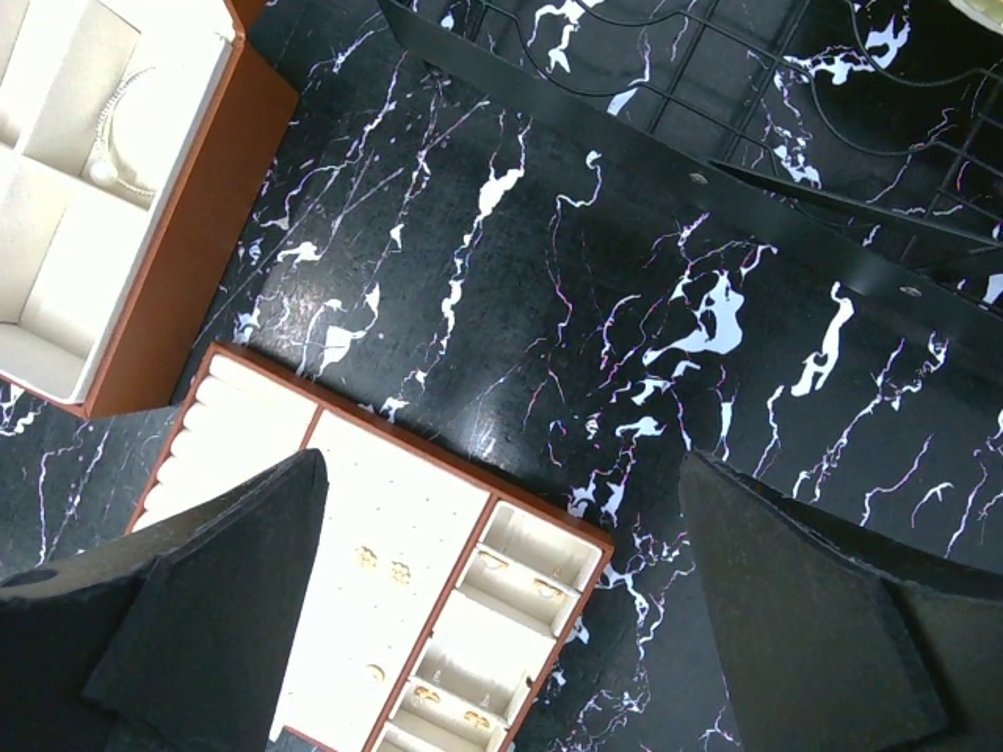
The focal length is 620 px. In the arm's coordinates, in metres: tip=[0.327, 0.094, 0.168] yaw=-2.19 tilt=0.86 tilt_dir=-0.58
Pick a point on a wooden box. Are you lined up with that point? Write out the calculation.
Wooden box: at (455, 580)
Going straight down, the gripper lands at: (519, 417)
Offset right in the image ≈ -0.030 m
Offset up in the image ≈ -0.074 m
Image right, in the arm's axes = (cos(yaw), sin(yaw)) = (cos(-2.19), sin(-2.19)) = (-0.580, -0.814)
Image up, in the arm's axes = (-sin(yaw), cos(yaw)) = (0.814, -0.580)
Move = offset right * image right + offset up * image up = -0.030 * (-0.580, -0.814) + (-0.074) * (0.814, -0.580) = (-0.043, 0.067) m
New position = tip + move = (0.327, 0.094) + (-0.043, 0.067) = (0.284, 0.161) m
Length of the move = sqrt((-0.043)^2 + 0.067^2) = 0.080 m
Lined up (within 0.02 m)? 0.080 >= 0.02, so no
